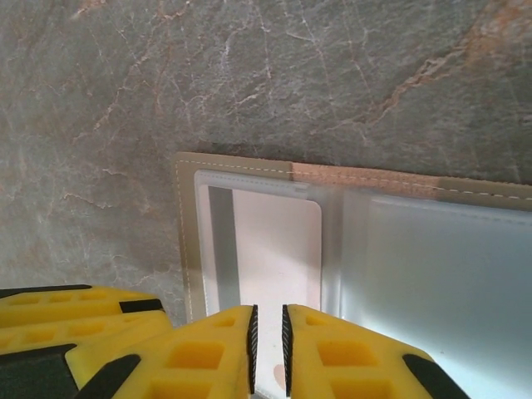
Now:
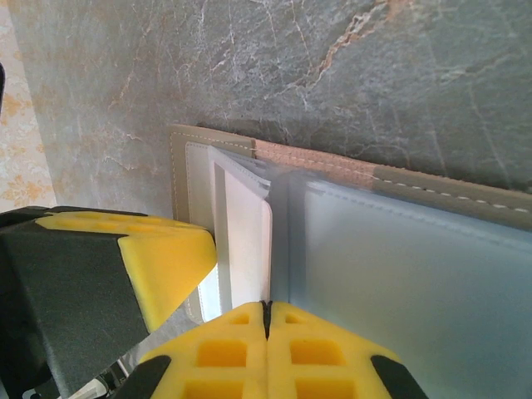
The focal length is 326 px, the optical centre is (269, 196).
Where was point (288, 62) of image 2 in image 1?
[343, 99]
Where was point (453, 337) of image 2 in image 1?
out of view
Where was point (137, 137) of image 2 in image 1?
[120, 172]
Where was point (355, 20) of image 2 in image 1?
[427, 63]
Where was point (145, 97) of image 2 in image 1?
[134, 129]
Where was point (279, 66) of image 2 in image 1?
[332, 102]
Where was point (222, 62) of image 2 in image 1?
[253, 96]
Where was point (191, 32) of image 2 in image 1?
[210, 64]
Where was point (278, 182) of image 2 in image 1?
moved
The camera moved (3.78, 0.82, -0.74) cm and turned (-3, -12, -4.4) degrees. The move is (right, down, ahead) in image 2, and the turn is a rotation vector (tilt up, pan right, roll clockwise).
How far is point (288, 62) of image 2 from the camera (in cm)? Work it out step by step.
Same point in image 1: (343, 99)
Lens distortion: small
With the camera's turn undone = (343, 99) rotated by (3, 12, 4.4) degrees = (431, 81)
Disparity in x = 431 - 288 = 143 px
Pixels from centre = 431 - 269 = 162 px
Depth = (focal length * move right - pixels from centre * move ahead) / disparity = (326 * 3.78 - 162 * (-0.74)) / 143 = (1232.28 - (-119.88)) / 143 = 1352.16 / 143 = 9.5 cm
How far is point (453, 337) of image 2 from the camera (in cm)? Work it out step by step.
Same point in image 1: out of view, so can't triangulate
Estimated depth: about 7.1 cm
